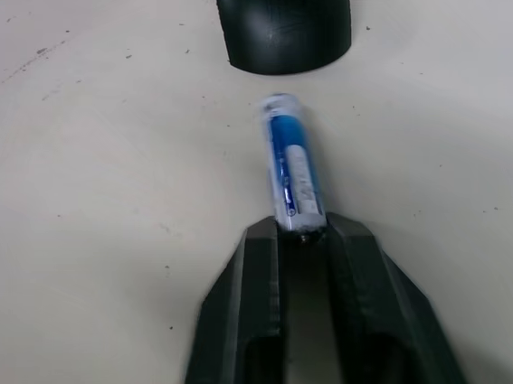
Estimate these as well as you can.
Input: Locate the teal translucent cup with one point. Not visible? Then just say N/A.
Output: N/A
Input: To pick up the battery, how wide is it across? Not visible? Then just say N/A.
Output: 1.2 centimeters.
